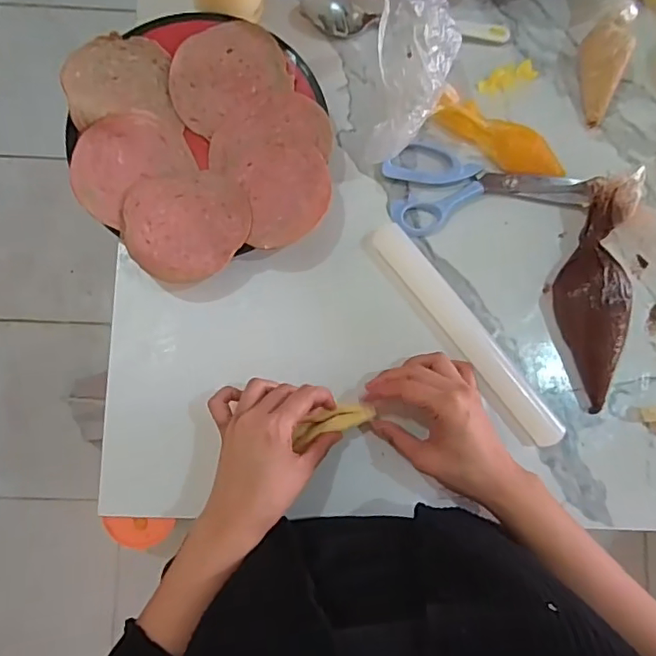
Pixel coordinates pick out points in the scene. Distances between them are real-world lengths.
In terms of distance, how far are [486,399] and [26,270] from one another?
122.7 centimetres

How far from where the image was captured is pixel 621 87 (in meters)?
0.52

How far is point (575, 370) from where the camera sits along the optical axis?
47.3 cm

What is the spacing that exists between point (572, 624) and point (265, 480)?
7.95 inches

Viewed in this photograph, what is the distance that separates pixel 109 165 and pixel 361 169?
21.8 cm

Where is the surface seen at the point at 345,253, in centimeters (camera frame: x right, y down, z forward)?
(1.5, -6.6, 48.6)

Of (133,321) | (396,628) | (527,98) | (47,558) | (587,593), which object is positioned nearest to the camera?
(396,628)

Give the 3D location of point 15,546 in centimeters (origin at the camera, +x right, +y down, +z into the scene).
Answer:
(-72.5, 50.7, 122.2)

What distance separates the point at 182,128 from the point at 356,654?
42.2cm

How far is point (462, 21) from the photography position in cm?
50.9

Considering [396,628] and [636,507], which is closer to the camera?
[396,628]

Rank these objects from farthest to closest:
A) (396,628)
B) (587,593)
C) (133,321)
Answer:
1. (133,321)
2. (587,593)
3. (396,628)

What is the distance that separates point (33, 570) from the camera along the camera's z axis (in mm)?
1226

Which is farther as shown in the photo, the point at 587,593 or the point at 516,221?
the point at 516,221

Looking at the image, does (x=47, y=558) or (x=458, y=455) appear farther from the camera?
(x=47, y=558)

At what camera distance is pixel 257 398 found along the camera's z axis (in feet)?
1.36

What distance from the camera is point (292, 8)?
19.81 inches

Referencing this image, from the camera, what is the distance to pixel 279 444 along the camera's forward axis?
380mm

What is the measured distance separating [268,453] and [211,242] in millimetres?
179

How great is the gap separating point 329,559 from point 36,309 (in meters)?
1.19

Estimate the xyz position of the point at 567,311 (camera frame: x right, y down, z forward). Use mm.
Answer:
(200, -13, 468)

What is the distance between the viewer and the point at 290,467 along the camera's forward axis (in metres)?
0.39

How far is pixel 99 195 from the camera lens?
44.2 centimetres
